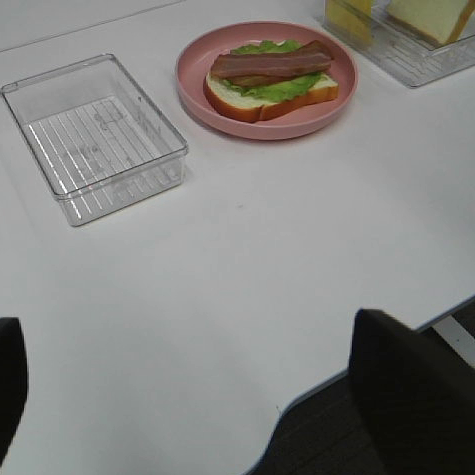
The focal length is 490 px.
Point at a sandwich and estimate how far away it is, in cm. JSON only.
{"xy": [259, 82], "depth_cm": 55.3}
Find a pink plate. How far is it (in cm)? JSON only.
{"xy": [194, 62], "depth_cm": 61.7}
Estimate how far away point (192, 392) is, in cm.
36.1
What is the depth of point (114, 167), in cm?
51.7
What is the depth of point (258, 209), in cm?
47.4
